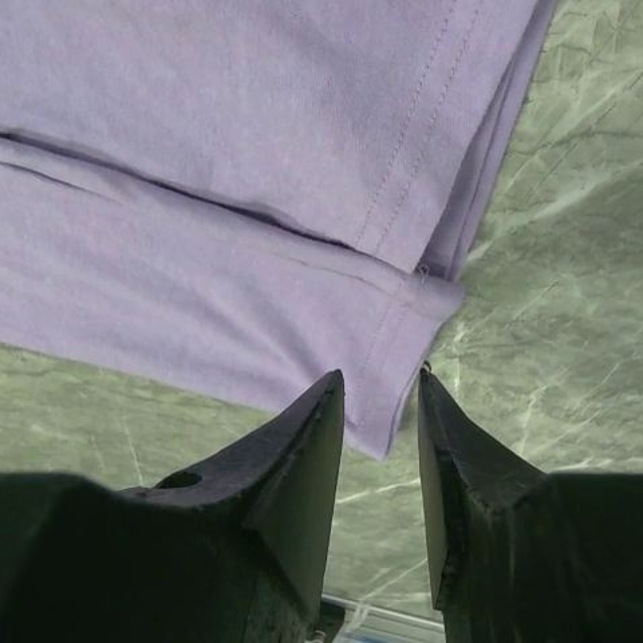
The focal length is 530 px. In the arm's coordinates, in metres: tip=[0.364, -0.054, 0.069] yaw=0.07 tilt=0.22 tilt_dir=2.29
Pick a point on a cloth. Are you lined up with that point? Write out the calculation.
Cloth: pixel (209, 190)
Where the gripper would land: (401, 282)
Gap right in the picture ~ -0.065 m
Gap up in the picture ~ 0.031 m
Picture right, in the arm's axes = (cos(yaw), sin(yaw)) = (cos(0.07), sin(0.07)) = (0.998, 0.070)
Picture up, in the arm's axes = (-sin(yaw), cos(yaw)) = (-0.070, 0.998)
Move = gap right * picture right + gap up * picture up = -0.065 * (0.998, 0.070) + 0.031 * (-0.070, 0.998) = (-0.067, 0.026) m
New position = tip + move = (0.364, -0.054) + (-0.067, 0.026) = (0.297, -0.028) m
Length of the move = sqrt((-0.067)**2 + 0.026**2) = 0.072 m
Lined up (within 0.02 m)? 0.072 >= 0.02, so no
